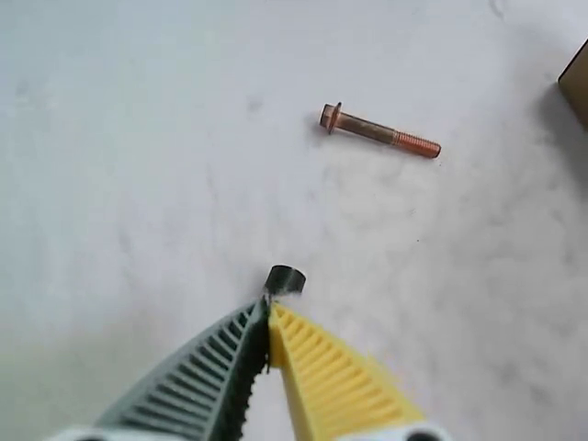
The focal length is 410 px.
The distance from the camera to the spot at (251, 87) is 27cm.
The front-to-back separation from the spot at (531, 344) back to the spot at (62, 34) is 9cm.
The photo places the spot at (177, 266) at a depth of 20cm.
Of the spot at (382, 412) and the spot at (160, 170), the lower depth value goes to the spot at (382, 412).
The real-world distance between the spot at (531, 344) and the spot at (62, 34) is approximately 34cm.
